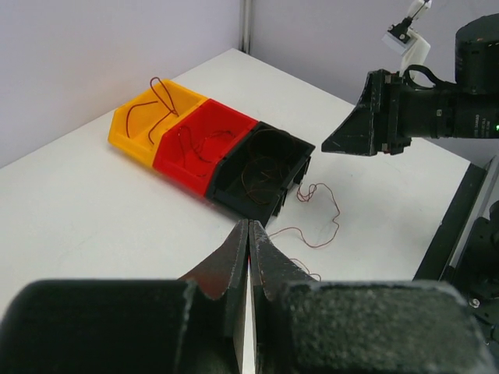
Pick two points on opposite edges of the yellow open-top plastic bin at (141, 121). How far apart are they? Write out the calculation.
True size: about 18.1 cm
Edge pixels: (123, 151), (177, 85)
Apparent size = sqrt((177 - 123)^2 + (151 - 85)^2) = 85 px
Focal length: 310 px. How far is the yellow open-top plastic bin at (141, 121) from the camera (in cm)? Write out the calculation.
Depth = focal length * true size / apparent size = 310 * 18.1 / 85 = 66.0 cm
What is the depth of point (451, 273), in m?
0.493
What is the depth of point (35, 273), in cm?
45.7
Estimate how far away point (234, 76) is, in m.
0.812
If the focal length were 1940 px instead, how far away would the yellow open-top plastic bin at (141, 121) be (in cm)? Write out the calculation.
Depth = focal length * true size / apparent size = 1940 * 18.1 / 85 = 413.1 cm
